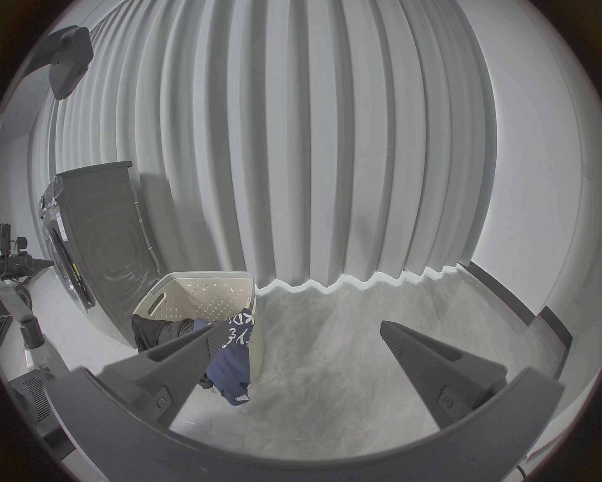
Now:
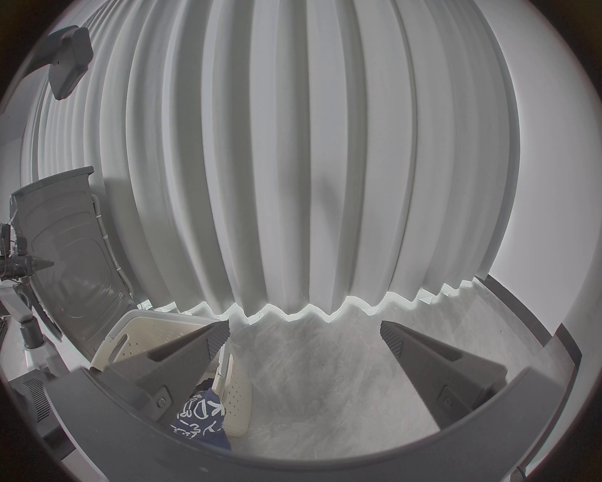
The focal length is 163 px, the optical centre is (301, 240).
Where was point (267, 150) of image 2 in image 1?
[279, 156]
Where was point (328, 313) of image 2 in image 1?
[325, 286]
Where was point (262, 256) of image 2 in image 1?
[273, 237]
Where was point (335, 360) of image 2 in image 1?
[331, 320]
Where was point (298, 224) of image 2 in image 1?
[302, 211]
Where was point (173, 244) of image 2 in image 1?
[199, 228]
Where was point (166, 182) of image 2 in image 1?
[196, 177]
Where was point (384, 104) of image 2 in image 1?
[367, 120]
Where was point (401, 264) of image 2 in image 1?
[385, 246]
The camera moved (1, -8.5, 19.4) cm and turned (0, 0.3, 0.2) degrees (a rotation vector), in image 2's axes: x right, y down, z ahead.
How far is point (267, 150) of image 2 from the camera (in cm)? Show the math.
Match in image 1: (279, 156)
Lens distortion: too large to triangulate
Depth ≈ 48.9 cm
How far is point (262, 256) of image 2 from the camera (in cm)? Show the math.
Match in image 1: (273, 237)
Lens distortion: small
With the camera's turn undone = (273, 237) rotated by (0, -0.3, -0.2) degrees = (272, 237)
Shift in y = 237 - 256 = -19 px
Pixels from centre = 237 - 240 = -3 px
Depth = (focal length * move down - pixels from centre * move ahead) / shift = (163 * (-8.5) - (-3) * 19.4) / (-19) = (-1385.5 - (-58.2)) / (-19) = -1327.3 / (-19) = 69.9 cm
